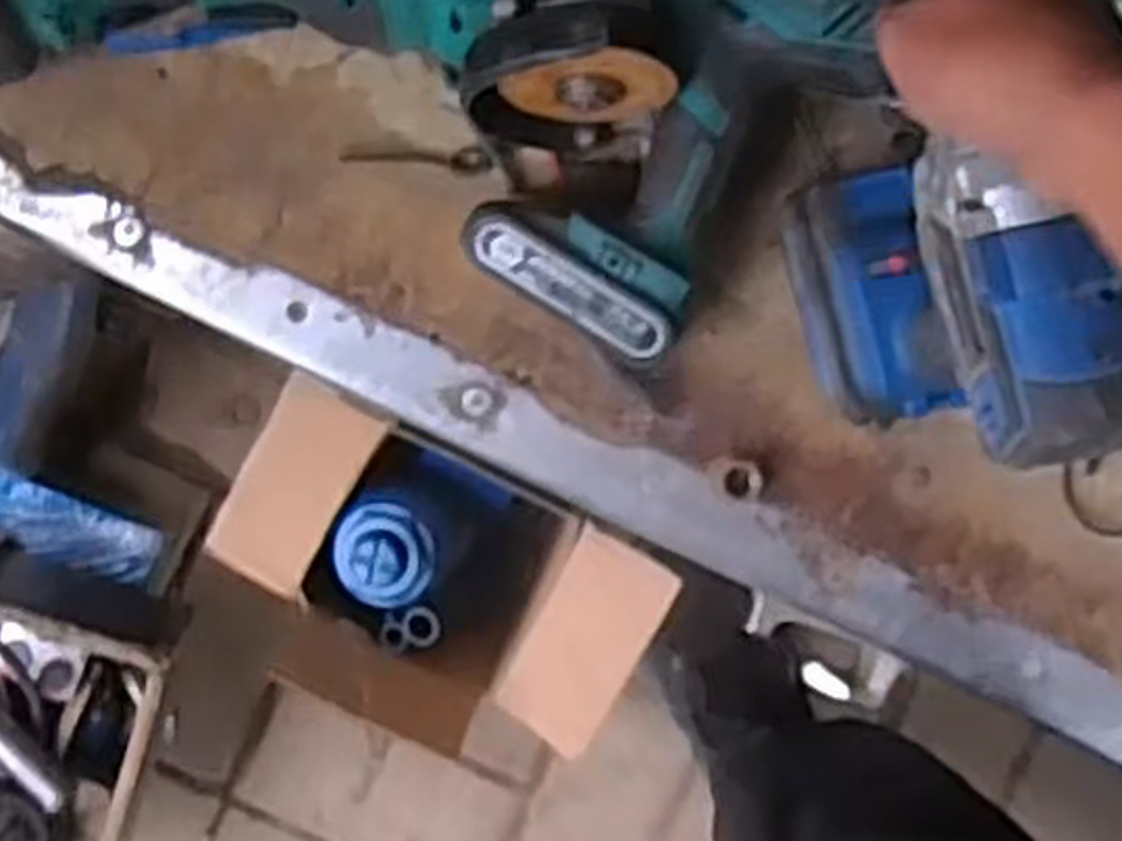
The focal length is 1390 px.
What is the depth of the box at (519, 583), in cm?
81.6
